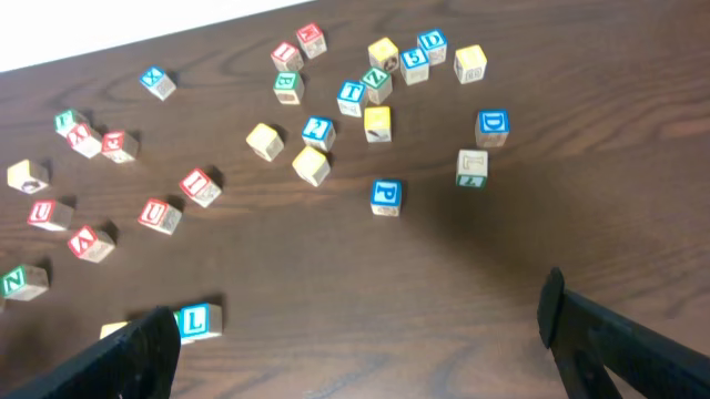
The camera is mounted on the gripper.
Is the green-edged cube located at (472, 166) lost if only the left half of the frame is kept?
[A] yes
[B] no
A
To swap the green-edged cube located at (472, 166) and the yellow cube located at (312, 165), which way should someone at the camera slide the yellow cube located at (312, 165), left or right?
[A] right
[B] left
A
